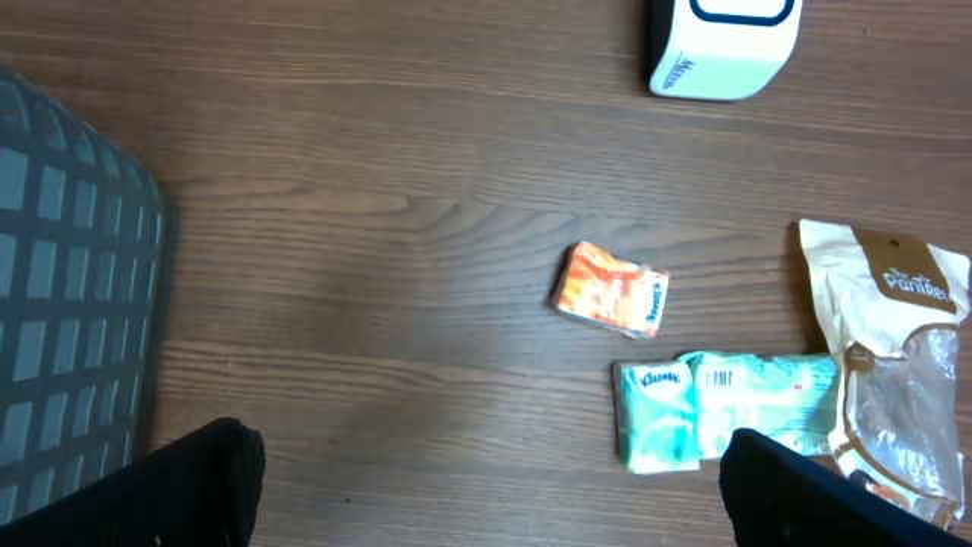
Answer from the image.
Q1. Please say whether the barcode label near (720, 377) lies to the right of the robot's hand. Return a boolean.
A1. True

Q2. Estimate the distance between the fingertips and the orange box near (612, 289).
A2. 10.7 inches

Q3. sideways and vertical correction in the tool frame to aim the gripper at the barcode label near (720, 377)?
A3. 6.6 inches right, then 5.9 inches down

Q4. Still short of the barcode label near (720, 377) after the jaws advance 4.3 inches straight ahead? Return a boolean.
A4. True

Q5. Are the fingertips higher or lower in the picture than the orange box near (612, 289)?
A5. Lower

